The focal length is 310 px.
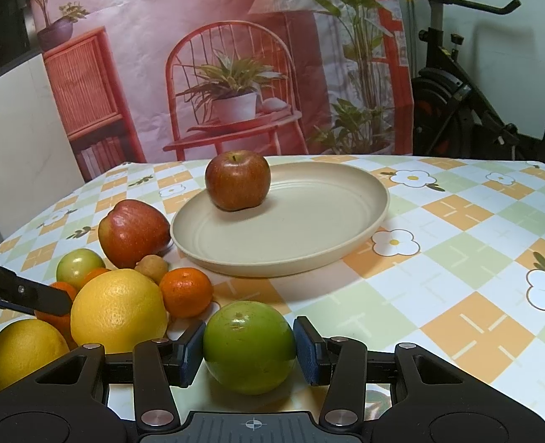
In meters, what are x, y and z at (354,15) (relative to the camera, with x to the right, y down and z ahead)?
(0.301, -0.743, 0.913)

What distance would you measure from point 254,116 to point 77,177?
751mm

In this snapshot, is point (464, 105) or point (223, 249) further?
point (464, 105)

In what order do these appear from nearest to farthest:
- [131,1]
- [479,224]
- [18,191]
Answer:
[479,224], [131,1], [18,191]

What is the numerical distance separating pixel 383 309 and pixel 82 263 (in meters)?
0.23

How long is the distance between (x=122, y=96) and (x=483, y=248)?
3.035ft

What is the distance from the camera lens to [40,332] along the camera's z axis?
14.5cm

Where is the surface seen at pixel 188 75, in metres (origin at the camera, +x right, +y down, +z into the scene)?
(-0.240, -0.444, 0.840)

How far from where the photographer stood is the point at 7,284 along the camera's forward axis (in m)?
0.13

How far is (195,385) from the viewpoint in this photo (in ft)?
0.49

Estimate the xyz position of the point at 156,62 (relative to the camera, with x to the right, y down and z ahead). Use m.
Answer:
(-0.327, -0.478, 0.788)

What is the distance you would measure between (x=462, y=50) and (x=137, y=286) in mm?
1583

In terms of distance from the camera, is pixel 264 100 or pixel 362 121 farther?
pixel 362 121

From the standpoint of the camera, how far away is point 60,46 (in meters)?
0.65

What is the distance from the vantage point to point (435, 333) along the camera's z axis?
0.498 ft

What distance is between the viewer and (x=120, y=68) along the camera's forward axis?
754 mm

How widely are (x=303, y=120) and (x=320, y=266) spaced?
2.962ft

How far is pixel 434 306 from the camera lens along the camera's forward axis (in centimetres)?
17.0

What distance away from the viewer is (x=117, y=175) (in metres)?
0.59

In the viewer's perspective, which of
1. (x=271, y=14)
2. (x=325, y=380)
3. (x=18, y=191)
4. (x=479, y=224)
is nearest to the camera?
(x=325, y=380)

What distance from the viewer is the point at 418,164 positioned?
0.38m

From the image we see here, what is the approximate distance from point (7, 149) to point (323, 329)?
1.38m

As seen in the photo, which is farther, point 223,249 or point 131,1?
point 131,1
